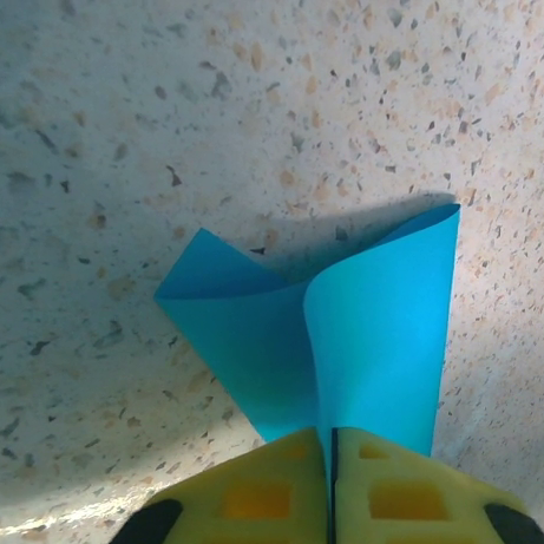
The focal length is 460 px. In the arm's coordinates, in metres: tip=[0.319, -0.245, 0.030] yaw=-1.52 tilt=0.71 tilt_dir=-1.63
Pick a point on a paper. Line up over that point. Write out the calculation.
Paper: at (340, 348)
Going straight down, the gripper lands at: (300, 420)
Error right in the image ≈ 0.013 m
Error up in the image ≈ 0.012 m
Image right, in the arm's axes = (cos(yaw), sin(yaw)) = (cos(-1.52), sin(-1.52)) = (0.051, -0.999)
Image up, in the arm's axes = (-sin(yaw), cos(yaw)) = (0.999, 0.051)
Move = error right × image right + error up × image up = 0.013 × (0.051, -0.999) + 0.012 × (0.999, 0.051) = (0.013, -0.012) m
Target = tip + move = (0.319, -0.245) + (0.013, -0.012) = (0.332, -0.257) m
Distance to move = √(0.013² + (-0.012)²) = 0.018 m
Lined up before moving (within 0.02 m)? 0.018 < 0.02, so yes
